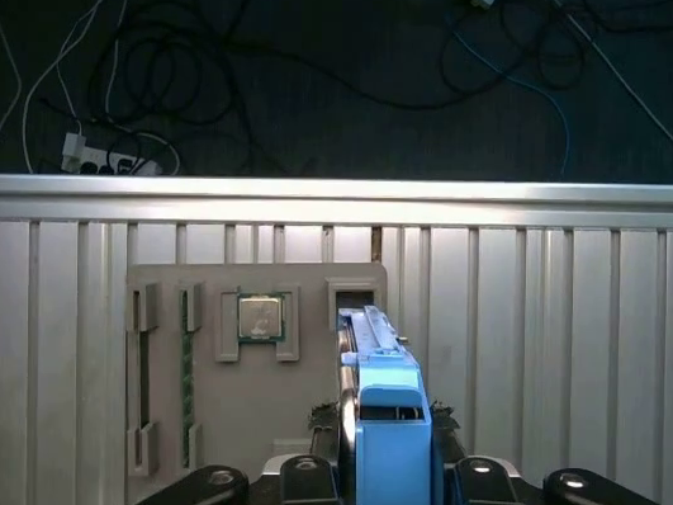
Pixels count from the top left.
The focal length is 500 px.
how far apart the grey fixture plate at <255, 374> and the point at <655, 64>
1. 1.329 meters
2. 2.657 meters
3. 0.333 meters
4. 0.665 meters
1
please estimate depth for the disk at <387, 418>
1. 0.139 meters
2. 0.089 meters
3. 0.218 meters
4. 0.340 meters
1
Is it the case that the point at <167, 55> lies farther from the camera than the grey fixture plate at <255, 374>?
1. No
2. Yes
2
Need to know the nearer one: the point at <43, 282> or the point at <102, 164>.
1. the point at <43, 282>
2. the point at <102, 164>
1
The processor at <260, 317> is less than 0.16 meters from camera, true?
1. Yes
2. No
2
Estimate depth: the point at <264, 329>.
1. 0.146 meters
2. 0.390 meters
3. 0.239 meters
2
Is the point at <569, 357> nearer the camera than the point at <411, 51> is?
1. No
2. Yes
2
